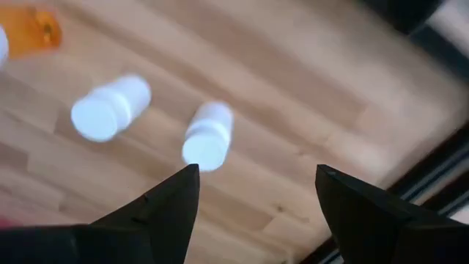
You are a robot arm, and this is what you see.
| depth to the white cap at (106, 110) | 177 mm |
| grip width for the white cap at (106, 110) | 37 mm |
